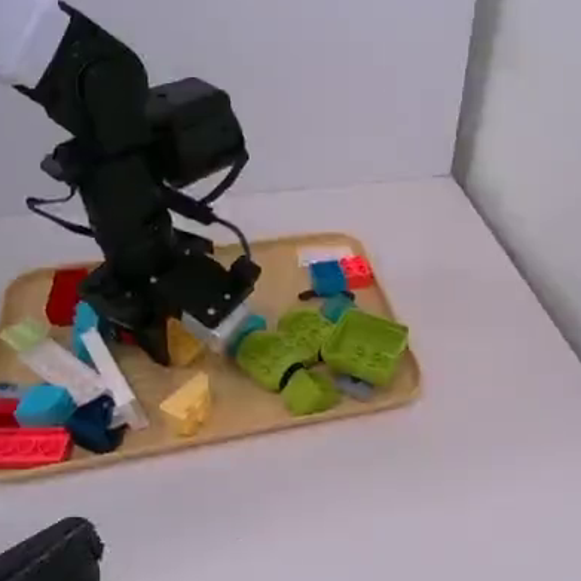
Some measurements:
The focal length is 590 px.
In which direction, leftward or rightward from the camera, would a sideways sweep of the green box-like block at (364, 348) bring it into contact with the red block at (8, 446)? Leftward
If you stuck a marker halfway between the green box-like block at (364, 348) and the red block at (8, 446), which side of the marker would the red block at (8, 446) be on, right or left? Left
